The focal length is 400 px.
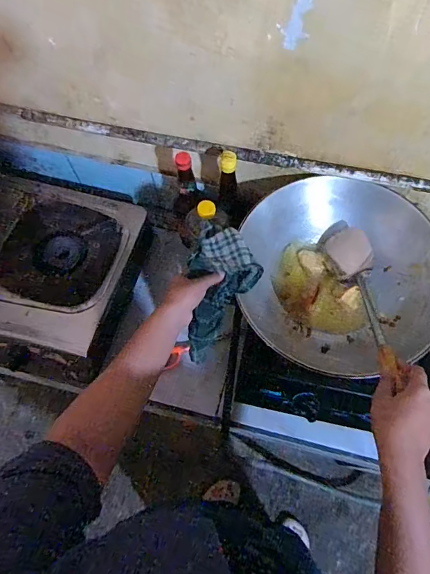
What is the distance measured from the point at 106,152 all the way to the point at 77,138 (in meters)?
0.064

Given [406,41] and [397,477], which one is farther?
[406,41]

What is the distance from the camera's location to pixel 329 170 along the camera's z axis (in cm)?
72.8

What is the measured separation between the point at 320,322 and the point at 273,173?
1.004 feet

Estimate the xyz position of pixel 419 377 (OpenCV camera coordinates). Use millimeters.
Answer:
(251, 110, 473)

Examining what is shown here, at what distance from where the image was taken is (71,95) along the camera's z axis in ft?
2.498

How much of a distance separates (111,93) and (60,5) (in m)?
0.154

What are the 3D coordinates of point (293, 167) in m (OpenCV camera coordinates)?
(0.152, -0.231, 0.747)

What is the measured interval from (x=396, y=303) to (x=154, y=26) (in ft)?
2.050

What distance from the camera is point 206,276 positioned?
2.072 feet

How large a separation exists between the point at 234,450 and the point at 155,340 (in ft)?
3.045

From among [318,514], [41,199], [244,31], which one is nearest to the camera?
[244,31]

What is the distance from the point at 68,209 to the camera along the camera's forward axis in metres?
0.861

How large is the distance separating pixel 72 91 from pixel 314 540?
4.525 feet

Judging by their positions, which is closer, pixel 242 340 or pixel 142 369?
pixel 142 369

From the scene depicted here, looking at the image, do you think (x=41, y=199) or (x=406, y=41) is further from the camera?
(x=41, y=199)

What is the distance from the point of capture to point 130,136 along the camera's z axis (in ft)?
2.653

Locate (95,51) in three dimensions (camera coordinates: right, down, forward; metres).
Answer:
(-0.200, -0.398, 0.671)

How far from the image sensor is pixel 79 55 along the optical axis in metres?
0.685

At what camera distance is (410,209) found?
2.334 feet

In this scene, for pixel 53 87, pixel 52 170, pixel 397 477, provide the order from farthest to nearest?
pixel 52 170 > pixel 53 87 > pixel 397 477

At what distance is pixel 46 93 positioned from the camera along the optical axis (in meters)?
0.777

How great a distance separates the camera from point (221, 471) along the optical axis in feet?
4.342
